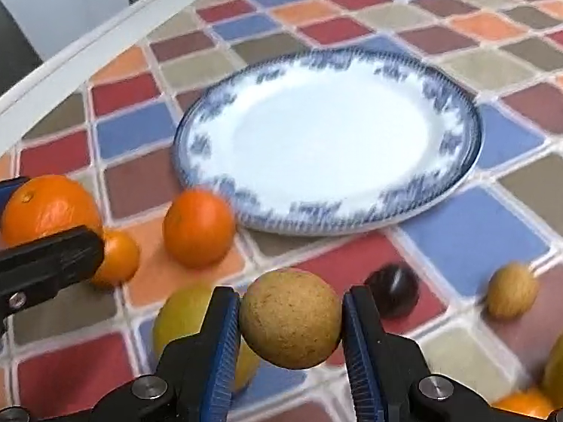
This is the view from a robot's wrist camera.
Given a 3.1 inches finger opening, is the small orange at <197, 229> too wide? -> No
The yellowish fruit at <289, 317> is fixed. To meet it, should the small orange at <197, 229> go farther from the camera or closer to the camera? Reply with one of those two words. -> Closer
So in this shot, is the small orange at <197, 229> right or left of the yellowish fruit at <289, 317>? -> Left
